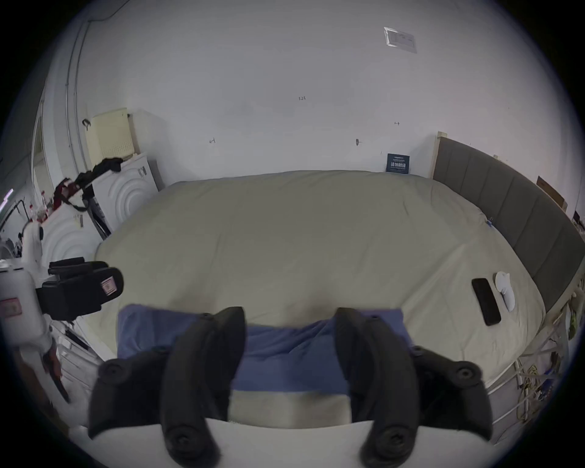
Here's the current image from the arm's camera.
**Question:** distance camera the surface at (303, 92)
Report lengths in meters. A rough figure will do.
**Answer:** 0.81m

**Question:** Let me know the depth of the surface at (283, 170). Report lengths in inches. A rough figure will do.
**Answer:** 44in

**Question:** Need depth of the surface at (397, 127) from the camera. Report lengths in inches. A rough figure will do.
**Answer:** 33in

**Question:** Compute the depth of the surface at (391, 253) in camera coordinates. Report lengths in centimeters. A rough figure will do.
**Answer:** 42cm

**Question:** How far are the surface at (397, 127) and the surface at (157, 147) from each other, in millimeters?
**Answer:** 1823mm

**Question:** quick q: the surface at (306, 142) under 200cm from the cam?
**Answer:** yes

